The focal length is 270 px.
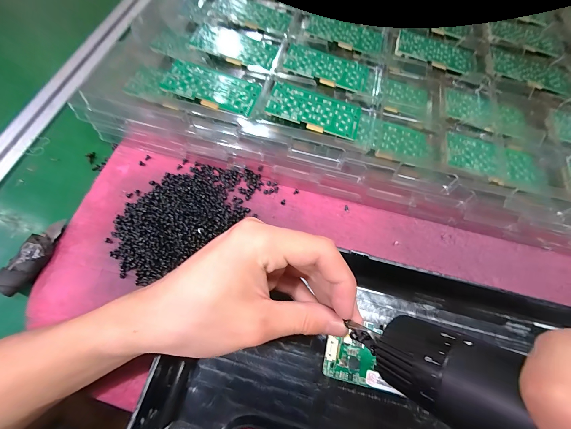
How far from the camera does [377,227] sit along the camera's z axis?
27.7 centimetres

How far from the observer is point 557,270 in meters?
0.267

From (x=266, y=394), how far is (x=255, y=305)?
0.379 ft

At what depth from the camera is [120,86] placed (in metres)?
0.276

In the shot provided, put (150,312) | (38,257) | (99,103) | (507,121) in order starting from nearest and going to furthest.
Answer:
(150,312) < (38,257) < (99,103) < (507,121)

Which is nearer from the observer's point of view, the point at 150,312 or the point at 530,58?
the point at 150,312

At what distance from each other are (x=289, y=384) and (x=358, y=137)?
23.5cm

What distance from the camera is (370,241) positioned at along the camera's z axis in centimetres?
27.1

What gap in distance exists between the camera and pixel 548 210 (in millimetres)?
253

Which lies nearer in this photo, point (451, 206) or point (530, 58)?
point (451, 206)

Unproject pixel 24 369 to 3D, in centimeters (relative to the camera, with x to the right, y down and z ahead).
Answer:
(-14.9, 8.8, 15.2)

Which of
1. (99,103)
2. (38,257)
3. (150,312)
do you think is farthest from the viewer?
(99,103)

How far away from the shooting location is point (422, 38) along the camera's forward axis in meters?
0.331

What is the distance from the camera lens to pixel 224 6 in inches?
13.13

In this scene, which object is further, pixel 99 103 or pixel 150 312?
pixel 99 103

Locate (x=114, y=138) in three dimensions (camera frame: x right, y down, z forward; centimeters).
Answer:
(-19.9, -8.8, 31.1)

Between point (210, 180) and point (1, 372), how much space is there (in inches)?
7.98

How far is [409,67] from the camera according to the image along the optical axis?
0.316 meters

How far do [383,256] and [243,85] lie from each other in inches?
8.99

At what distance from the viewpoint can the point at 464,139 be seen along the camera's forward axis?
281 millimetres

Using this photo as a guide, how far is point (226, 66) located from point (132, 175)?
6.10 inches

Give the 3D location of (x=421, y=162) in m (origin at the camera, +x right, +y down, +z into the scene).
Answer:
(0.138, -0.052, 0.270)

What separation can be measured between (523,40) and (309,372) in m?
0.466
